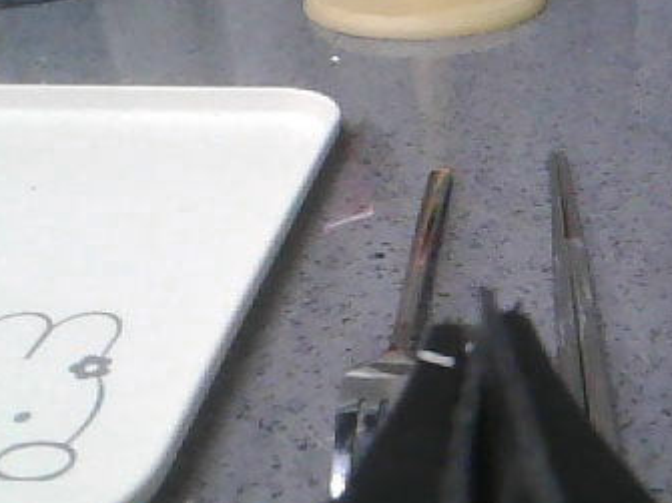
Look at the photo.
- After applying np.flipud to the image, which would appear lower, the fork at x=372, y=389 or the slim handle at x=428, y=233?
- The slim handle
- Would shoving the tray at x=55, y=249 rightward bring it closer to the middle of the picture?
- Yes
